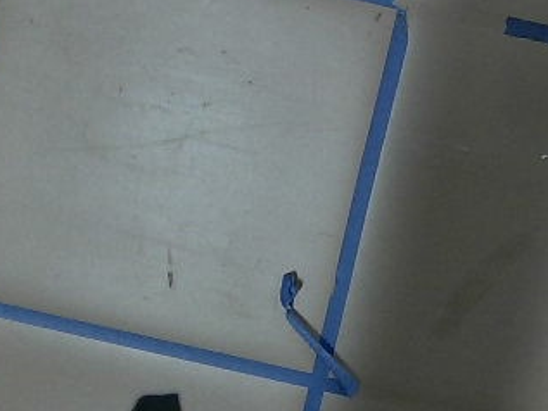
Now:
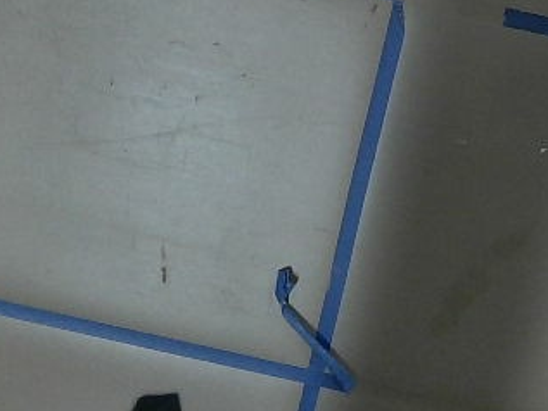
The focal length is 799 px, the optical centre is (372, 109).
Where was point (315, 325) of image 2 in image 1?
[319, 330]
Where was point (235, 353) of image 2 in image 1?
[240, 357]
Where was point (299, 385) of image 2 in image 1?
[303, 390]
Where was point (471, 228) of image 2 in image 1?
[473, 234]
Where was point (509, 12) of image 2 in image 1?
[510, 21]
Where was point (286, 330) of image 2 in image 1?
[290, 334]
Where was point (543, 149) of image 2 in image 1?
[544, 155]
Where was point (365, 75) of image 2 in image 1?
[369, 82]
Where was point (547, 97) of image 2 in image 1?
[547, 104]
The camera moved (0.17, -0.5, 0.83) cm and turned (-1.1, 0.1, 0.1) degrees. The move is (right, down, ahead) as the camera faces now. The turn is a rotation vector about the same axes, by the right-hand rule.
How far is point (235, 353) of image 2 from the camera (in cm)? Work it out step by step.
Same point in image 1: (240, 357)
Lens distortion: small
With the camera's turn undone = (240, 357) rotated by (1.1, -0.1, -0.1) degrees = (240, 341)
Disparity in y = 341 - 353 = -12 px
Pixels from centre = 341 - 109 = 232 px
Depth = (focal length * move down - pixels from centre * move ahead) / disparity = (799 * (-0.5) - 232 * 0.83) / (-12) = (-399.5 - 192.56) / (-12) = -592.06 / (-12) = 49.3 cm
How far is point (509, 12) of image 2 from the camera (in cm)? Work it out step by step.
Same point in image 1: (510, 21)
Lens distortion: small
With the camera's turn undone = (510, 21) rotated by (1.1, -0.1, -0.1) degrees = (509, 5)
Disparity in y = 5 - 12 = -7 px, too small to triangulate
Depth by eye: about 44.0 cm
